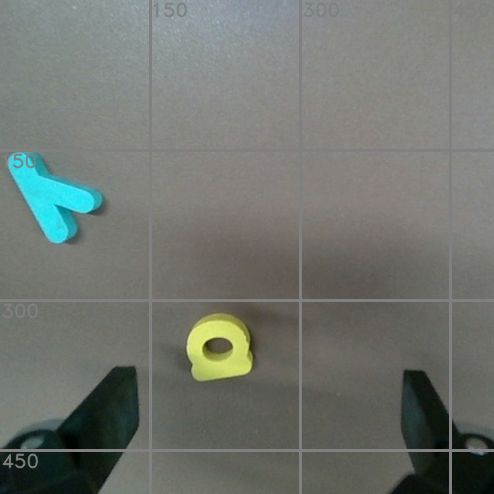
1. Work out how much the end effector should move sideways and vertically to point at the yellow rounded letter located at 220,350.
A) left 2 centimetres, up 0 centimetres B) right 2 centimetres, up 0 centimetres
A
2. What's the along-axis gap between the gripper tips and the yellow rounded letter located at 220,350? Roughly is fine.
2 centimetres
